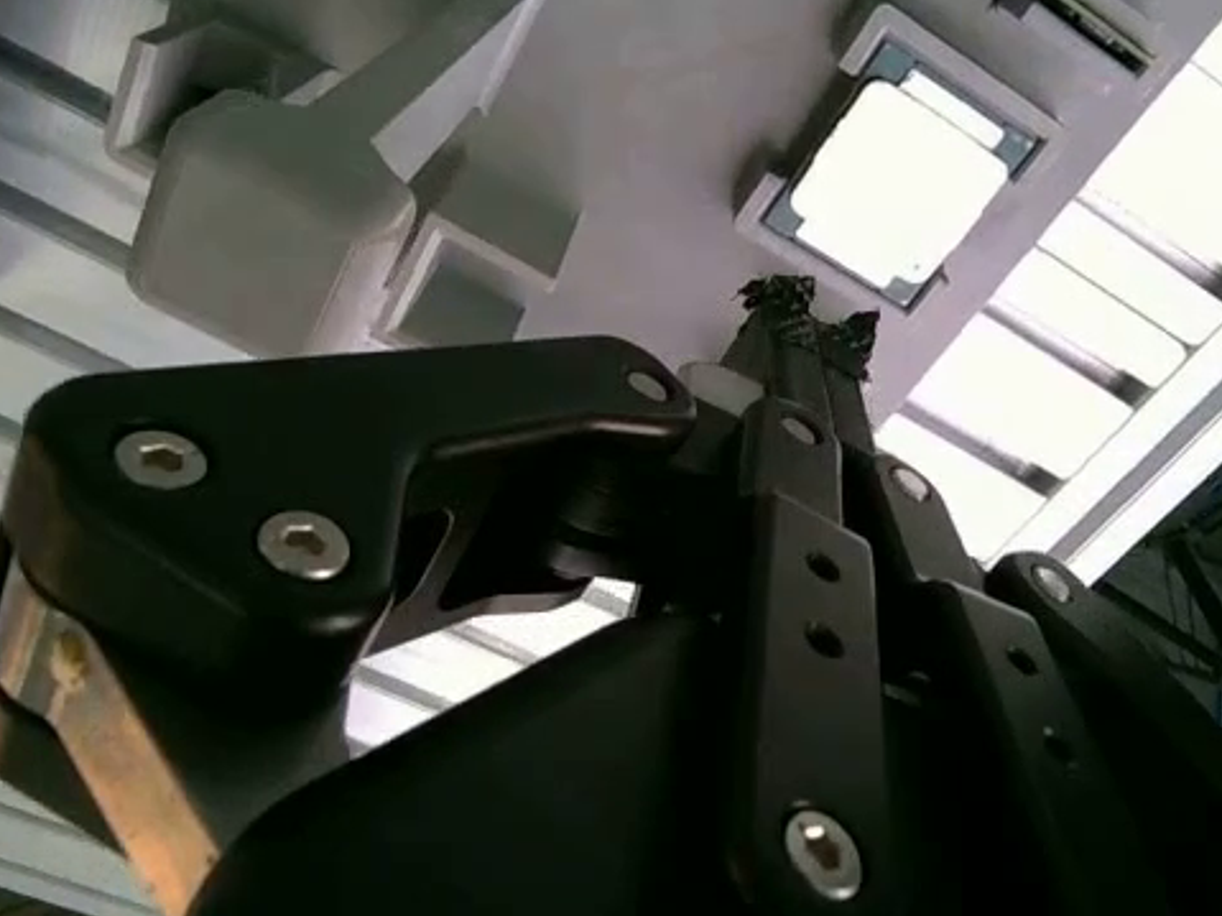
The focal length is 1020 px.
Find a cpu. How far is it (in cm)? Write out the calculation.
Pixel: (909, 179)
Edge pixels: (837, 269), (961, 94)
Size in the image = sqrt((961 - 837)^2 + (269 - 94)^2) = 214 px
Actual size ≈ 5.2 cm
Depth = focal length * actual size / size in the image = 1020 * 5.2 / 214 = 24.8 cm
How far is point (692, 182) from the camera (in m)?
0.266
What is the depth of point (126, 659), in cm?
7.1
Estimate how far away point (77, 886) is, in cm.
45.0
